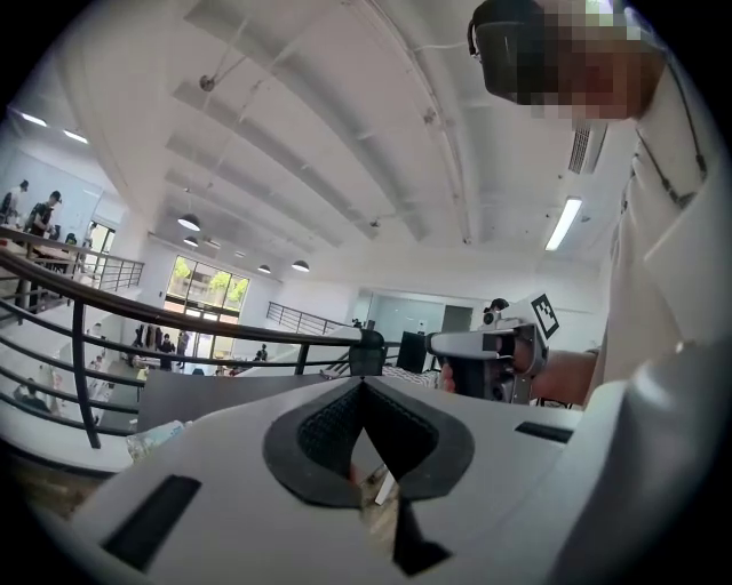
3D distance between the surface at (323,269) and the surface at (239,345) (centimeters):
438.3
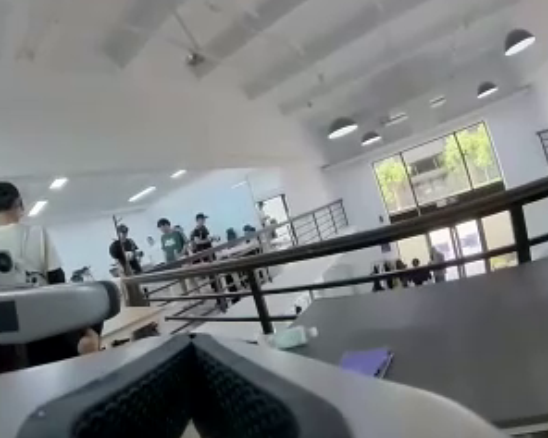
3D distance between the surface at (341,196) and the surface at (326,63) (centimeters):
325.0
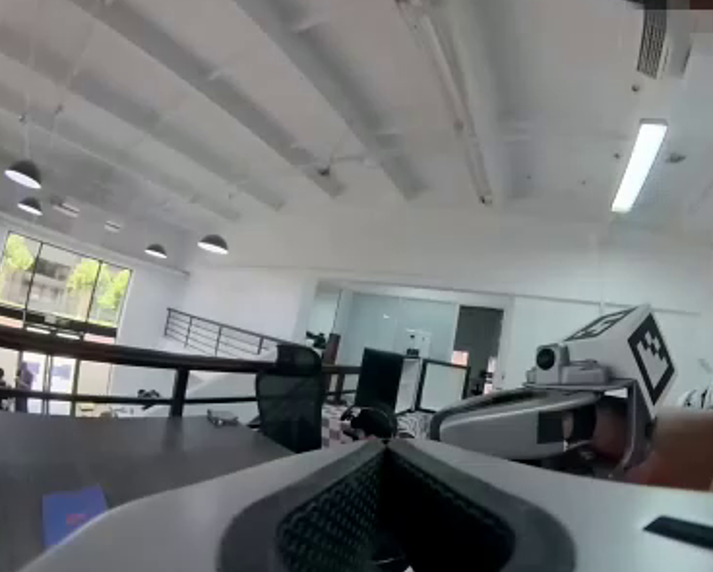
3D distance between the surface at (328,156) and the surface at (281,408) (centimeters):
347.8
